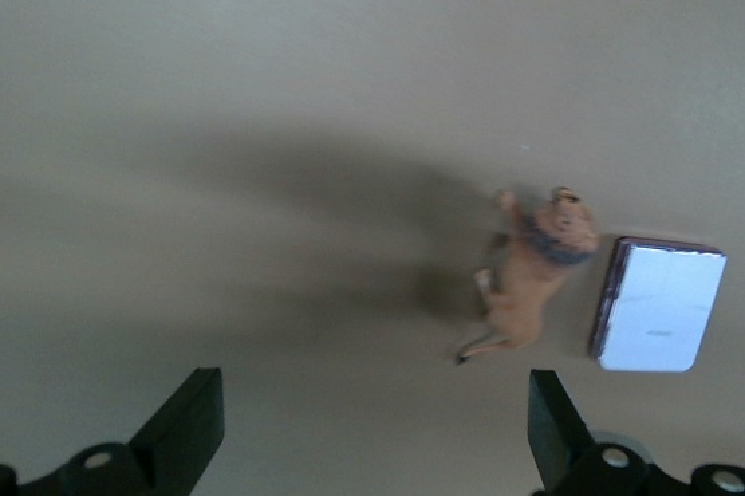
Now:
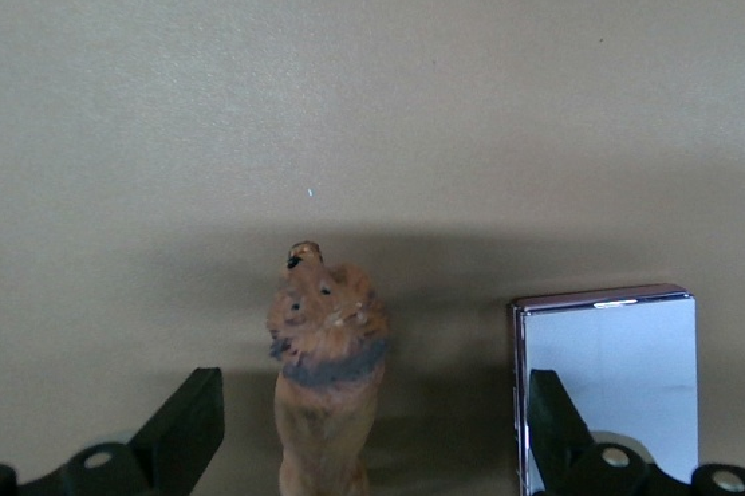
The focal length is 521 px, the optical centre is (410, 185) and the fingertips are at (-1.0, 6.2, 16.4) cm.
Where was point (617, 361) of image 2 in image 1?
[673, 284]
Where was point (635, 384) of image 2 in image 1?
[679, 300]
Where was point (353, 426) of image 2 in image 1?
[557, 290]
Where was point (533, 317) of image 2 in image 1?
[636, 250]
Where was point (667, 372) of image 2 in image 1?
[698, 296]
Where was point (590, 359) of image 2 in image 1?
[659, 281]
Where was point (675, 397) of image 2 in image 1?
[698, 312]
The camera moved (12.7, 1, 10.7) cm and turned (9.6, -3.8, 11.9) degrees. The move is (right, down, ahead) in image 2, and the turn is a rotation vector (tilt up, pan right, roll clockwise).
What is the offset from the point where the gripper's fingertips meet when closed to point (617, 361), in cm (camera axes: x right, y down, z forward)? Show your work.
In image 1: (673, 284)
Lens distortion: small
Without the rotation = (673, 284) rotated by (-9.6, 3.8, -11.9) degrees = (755, 317)
Parallax in x = 755 − 617 = 138 px
Pixels from centre = 755 − 410 = 345 px
Depth = (focal length × move right − pixels from centre × move ahead) / parallax = (521 × 12.7 − 345 × 10.7) / 138 = (6616.7 − 3691.5) / 138 = 2925.2 / 138 = 21.2 cm
Right of the camera = (x − centre x) × depth / focal length = (617 − 410) × 21.2 / 521 = 8.4 cm
Down from the camera = (y − centre y) × depth / focal length = (361 − 185) × 21.2 / 521 = 7.2 cm
Offset = (right, down, depth) − fingertips = (8.4, 7.2, 21.2) − (-1.0, 6.2, 16.4) = (9.4, 1.0, 4.8) cm
Between the fingers? no
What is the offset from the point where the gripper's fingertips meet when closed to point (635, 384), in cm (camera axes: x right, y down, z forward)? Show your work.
In image 1: (679, 300)
Lens distortion: small
Without the rotation = (679, 300) rotated by (-9.6, 3.8, -11.9) degrees = (767, 334)
Parallax in x = 767 − 635 = 132 px
Pixels from centre = 767 − 410 = 357 px
Depth = (focal length × move right − pixels from centre × move ahead) / parallax = (521 × 12.7 − 357 × 10.7) / 132 = (6616.7 − 3819.9) / 132 = 2796.8 / 132 = 21.2 cm
Right of the camera ≈ 9.3 cm
Down from the camera ≈ 8.2 cm
Offset = (right, down, depth) − fingertips = (9.3, 8.2, 21.2) − (-1.0, 6.2, 16.4) = (10.3, 2.0, 4.8) cm
Between the fingers? no
